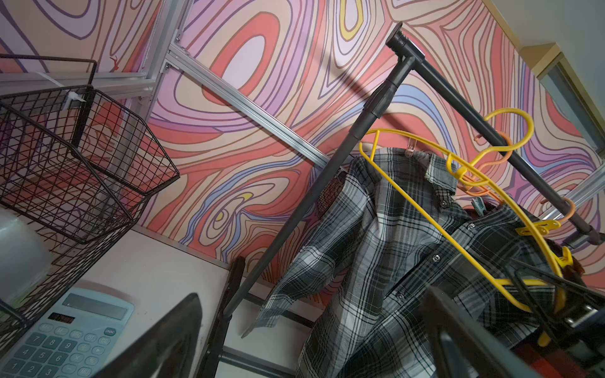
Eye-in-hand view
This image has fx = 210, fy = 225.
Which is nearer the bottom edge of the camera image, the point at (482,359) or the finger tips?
The point at (482,359) is nearer the bottom of the camera image than the finger tips.
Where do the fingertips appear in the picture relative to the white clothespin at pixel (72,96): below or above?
In the picture, the fingertips are below the white clothespin at pixel (72,96).
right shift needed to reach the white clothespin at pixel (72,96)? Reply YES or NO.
NO
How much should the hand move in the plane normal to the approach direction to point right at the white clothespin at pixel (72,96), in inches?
Move the gripper 11.8 inches left and 2.4 inches up.
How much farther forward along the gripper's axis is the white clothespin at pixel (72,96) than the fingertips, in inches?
9.1 inches ahead.
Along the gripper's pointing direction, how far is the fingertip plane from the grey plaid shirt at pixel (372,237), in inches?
It's 10.4 inches.
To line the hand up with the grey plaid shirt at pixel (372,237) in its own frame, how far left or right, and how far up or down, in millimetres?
Shift 135 millimetres right and 180 millimetres down.
